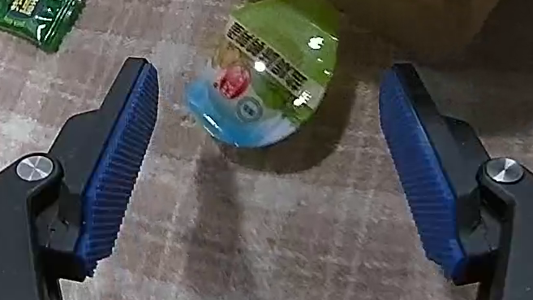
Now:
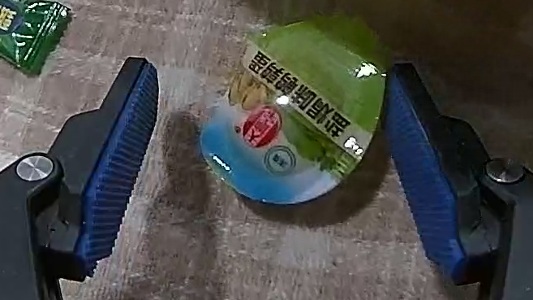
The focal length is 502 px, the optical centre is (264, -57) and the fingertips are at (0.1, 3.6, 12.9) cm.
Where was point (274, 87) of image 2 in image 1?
[245, 50]
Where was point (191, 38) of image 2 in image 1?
[184, 18]
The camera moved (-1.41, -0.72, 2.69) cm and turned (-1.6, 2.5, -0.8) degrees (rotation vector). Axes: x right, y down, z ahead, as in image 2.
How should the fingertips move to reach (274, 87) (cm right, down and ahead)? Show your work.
Match in image 1: (245, 50)
Lens distortion: small
Corrected for the turn = (245, 50) rotated by (1.6, -2.5, 0.8) degrees = (222, 35)
Parallax in x = 222 - 274 = -52 px
Pixels from centre = 222 - 264 = -42 px
Depth = (focal length × move right - pixels from centre × move ahead) / parallax = (502 × (-1.41) - (-42) × 2.69) / (-52) = (-707.82 - (-112.98)) / (-52) = -594.84 / (-52) = 11.4 cm
Right of the camera = (x - centre x) × depth / focal length = (274 - 264) × 11.4 / 502 = 0.2 cm
Down from the camera = (y - centre y) × depth / focal length = (87 - (-57)) × 11.4 / 502 = 3.3 cm
From the fingertips = (right, down, depth) - fingertips = (0.2, 3.3, 11.4) - (0.1, 3.6, 12.9) = (0.1, -0.3, -1.5) cm
Between the fingers? yes
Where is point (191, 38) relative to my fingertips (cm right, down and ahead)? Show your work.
Match in image 1: (184, 18)
Lens distortion: small
Corrected for the turn = (184, 18) rotated by (1.6, -2.5, 0.8) degrees = (161, 3)
Parallax in y = 3 - 38 = -35 px
Pixels from centre = 3 - (-57) = 60 px
Depth = (focal length × move down - pixels from centre × move ahead) / parallax = (502 × (-0.72) - 60 × 2.69) / (-35) = (-361.44 - 161.4) / (-35) = -522.84 / (-35) = 14.9 cm
Right of the camera = (x - centre x) × depth / focal length = (191 - 264) × 14.9 / 502 = -2.2 cm
Down from the camera = (y - centre y) × depth / focal length = (38 - (-57)) × 14.9 / 502 = 2.8 cm
From the fingertips = (right, down, depth) - fingertips = (-2.2, 2.8, 14.9) - (0.1, 3.6, 12.9) = (-2.3, -0.8, 2.0) cm
Between the fingers? no
